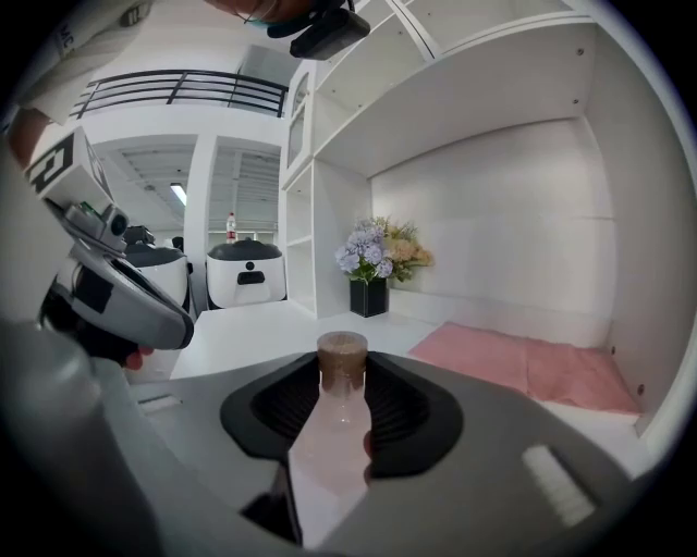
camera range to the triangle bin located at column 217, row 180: No triangle bin visible.
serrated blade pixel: No serrated blade visible.
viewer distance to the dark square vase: 47.6 centimetres.
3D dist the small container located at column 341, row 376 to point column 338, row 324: 36.1 centimetres.
